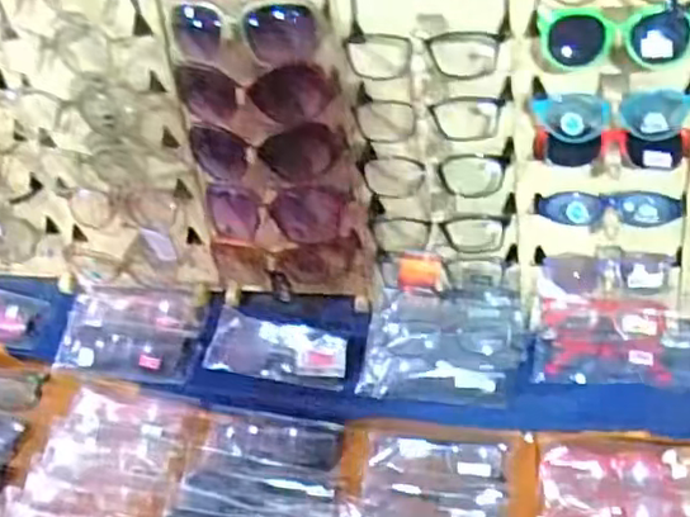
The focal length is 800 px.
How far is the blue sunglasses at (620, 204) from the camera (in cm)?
71.8
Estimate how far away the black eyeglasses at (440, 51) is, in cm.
68.3
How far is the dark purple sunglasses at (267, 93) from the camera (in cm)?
71.3
